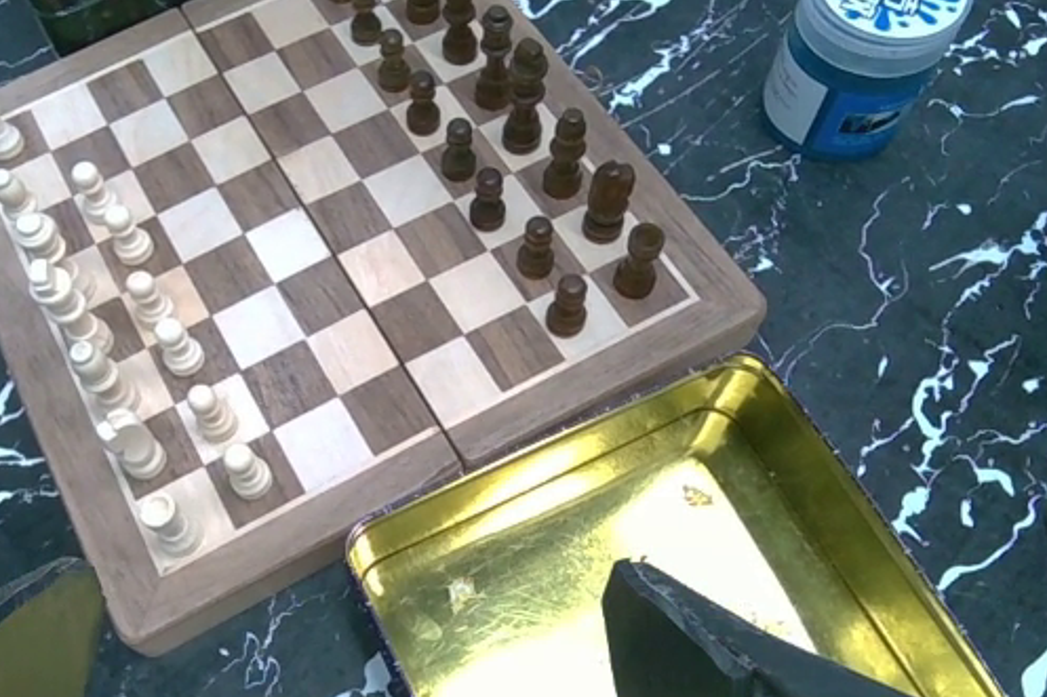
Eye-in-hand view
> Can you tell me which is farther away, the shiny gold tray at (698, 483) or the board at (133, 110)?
The board is further.
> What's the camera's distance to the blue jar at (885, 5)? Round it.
About 37 cm.
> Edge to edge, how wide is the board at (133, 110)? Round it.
Just about 14 cm.
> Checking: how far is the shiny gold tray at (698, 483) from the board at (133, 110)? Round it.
It's about 31 cm.
